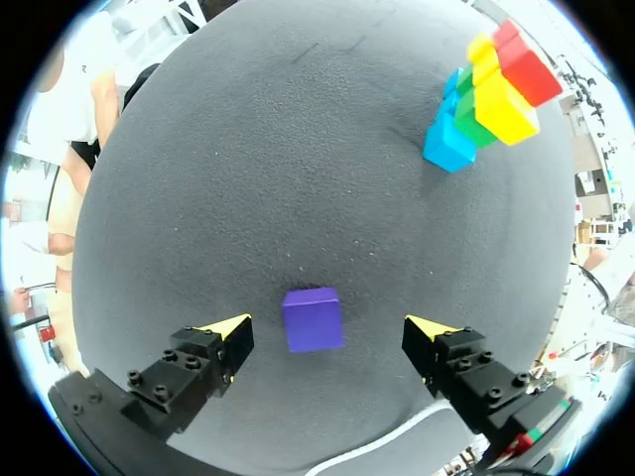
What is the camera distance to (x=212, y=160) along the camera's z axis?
0.128 meters

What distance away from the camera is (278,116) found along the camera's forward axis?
0.433 ft

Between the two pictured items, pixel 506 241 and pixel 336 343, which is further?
pixel 506 241

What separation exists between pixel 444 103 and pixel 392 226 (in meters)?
0.128

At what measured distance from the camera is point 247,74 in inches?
5.05

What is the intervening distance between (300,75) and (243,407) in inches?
11.42

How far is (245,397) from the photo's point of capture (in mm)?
132

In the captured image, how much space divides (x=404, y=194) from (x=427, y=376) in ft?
0.384

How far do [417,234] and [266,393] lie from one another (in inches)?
6.82

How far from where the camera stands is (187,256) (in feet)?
0.419

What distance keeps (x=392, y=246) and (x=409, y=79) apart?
158mm

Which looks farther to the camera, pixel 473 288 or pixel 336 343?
pixel 473 288

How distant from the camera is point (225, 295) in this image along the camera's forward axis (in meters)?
0.131

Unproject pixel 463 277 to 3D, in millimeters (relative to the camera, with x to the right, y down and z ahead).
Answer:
(114, 29, 145)

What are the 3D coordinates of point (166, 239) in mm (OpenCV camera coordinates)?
(-124, -2, 126)

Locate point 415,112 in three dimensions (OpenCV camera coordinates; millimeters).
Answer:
(75, -110, 141)

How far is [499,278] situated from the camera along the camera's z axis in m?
0.149

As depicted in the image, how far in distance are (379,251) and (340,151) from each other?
0.075 m

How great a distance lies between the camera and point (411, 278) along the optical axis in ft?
0.464

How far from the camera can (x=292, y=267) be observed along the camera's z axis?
135 millimetres
